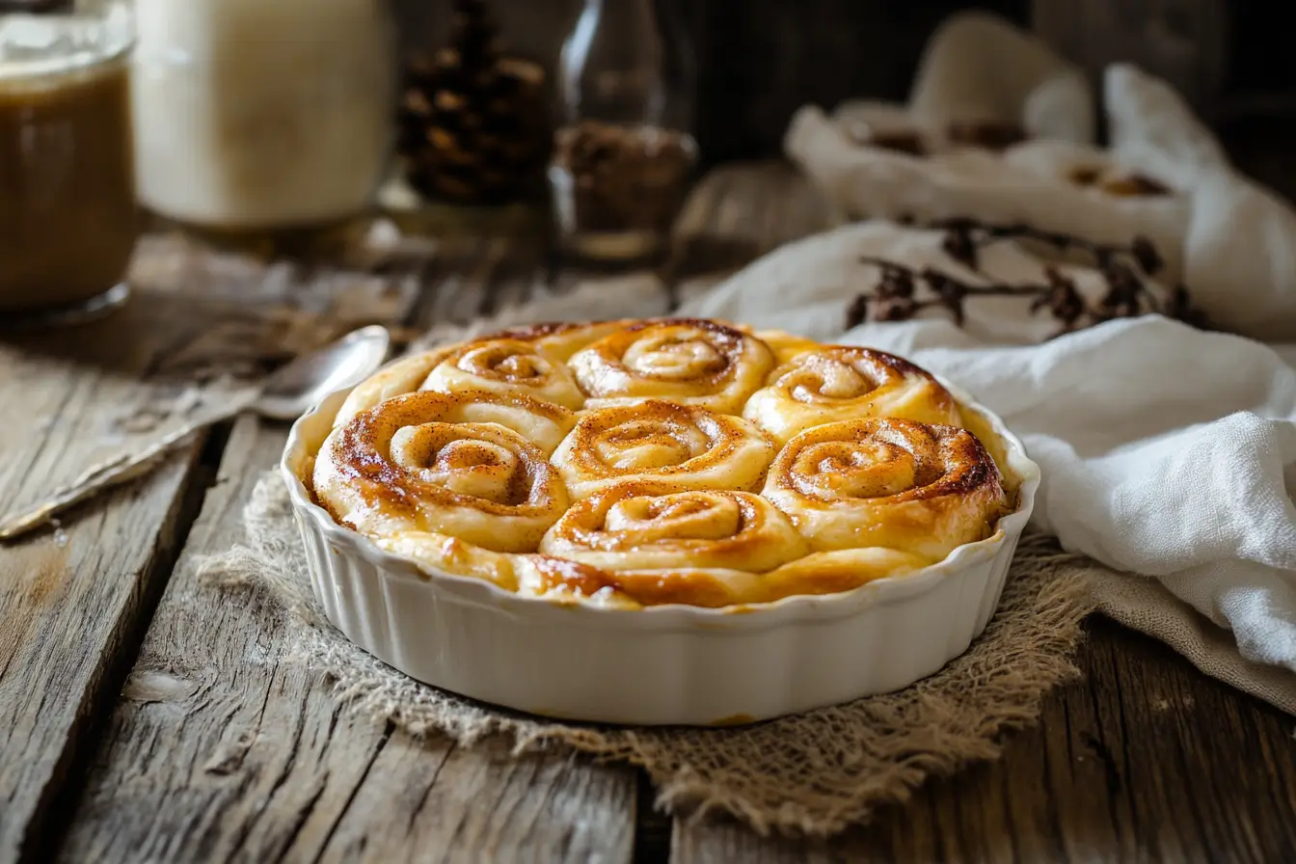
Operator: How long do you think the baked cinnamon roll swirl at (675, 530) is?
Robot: around 8.3 cm
